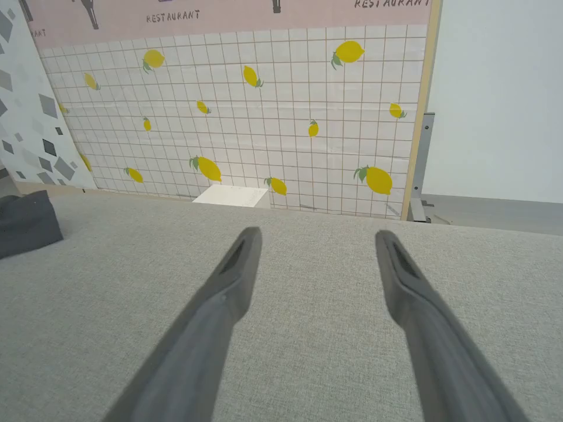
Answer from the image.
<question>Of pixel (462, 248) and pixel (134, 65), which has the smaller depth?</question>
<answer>pixel (462, 248)</answer>
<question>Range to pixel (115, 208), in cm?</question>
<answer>51.0</answer>
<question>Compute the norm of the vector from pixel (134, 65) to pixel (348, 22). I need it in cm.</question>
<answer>67.9</answer>
